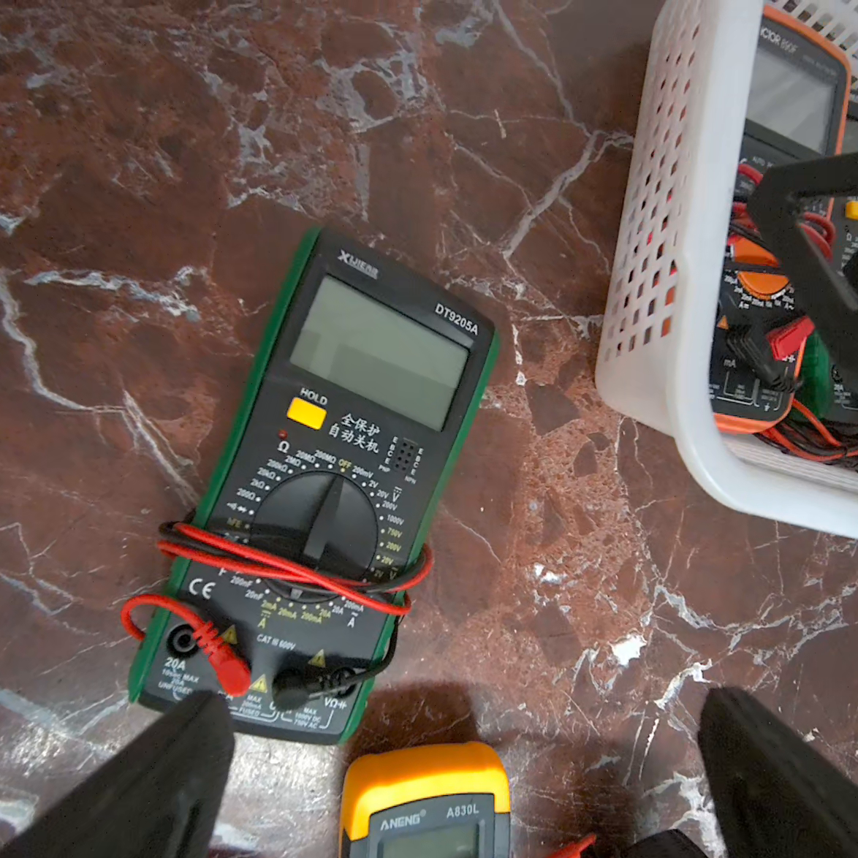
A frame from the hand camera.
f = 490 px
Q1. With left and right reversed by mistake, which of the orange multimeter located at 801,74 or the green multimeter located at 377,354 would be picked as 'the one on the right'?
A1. the green multimeter

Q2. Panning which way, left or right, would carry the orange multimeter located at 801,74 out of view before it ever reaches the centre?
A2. left

